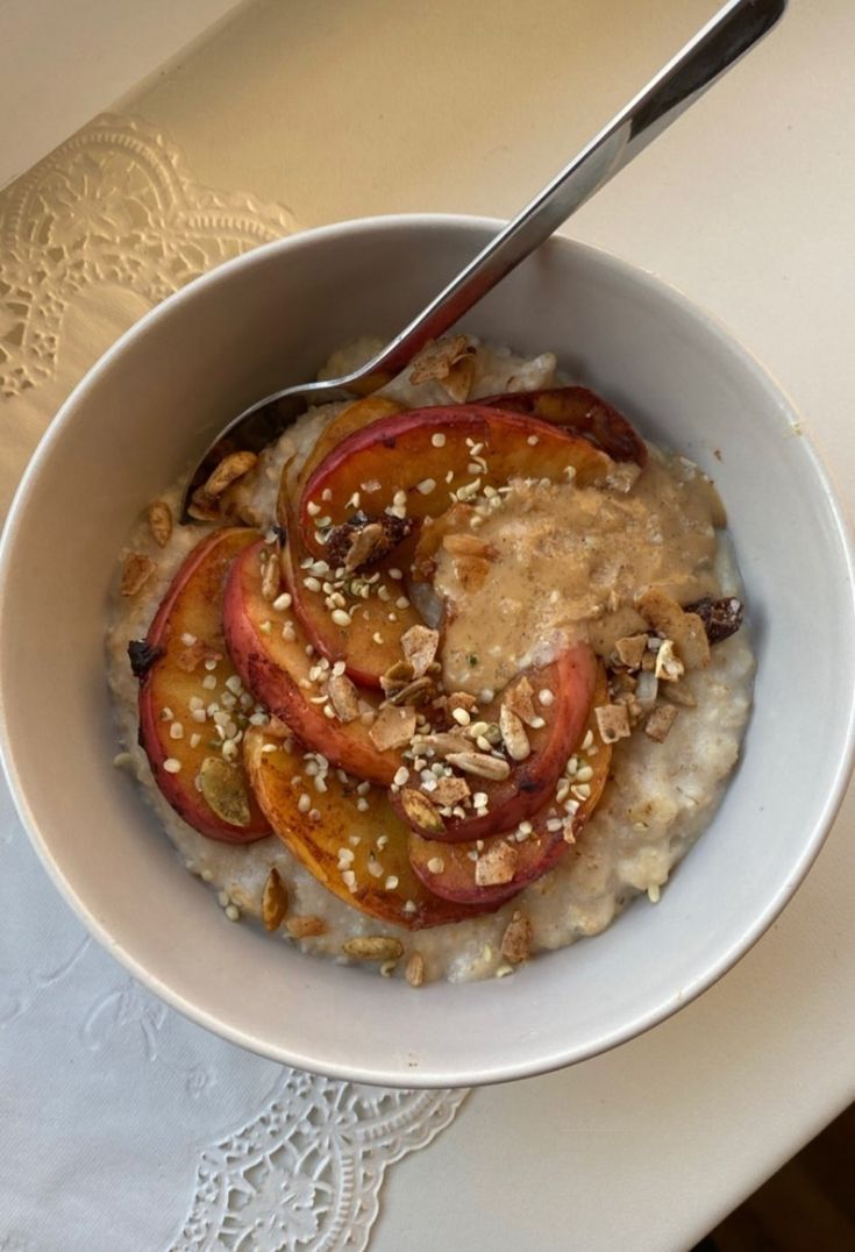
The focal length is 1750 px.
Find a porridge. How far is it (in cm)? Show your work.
Position in the image: (433, 666)
Edges: (148, 791), (728, 541)
Apparent span = √((728 - 148)² + (791 - 541)²) = 632 px
Real span ≈ 12.6 cm
Depth = focal length × real span / apparent span = 1750 × 12.6 / 632 = 34.9 cm
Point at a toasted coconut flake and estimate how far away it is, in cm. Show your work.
Position in the image: (676, 627)
Edges: (645, 591), (709, 662)
Apparent span = √((709 - 645)² + (662 - 591)²) = 96 px
Real span ≈ 1.9 cm
Depth = focal length × real span / apparent span = 1750 × 1.9 / 96 = 34.6 cm
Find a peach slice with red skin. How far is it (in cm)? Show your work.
Position in the image: (184, 682)
Edges: (197, 545), (199, 833)
Apparent span = √((199 - 197)² + (833 - 545)²) = 288 px
Real span ≈ 5.8 cm
Depth = focal length × real span / apparent span = 1750 × 5.8 / 288 = 35.2 cm
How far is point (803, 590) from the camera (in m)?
0.343
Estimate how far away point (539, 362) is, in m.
0.357
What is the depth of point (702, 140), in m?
0.384
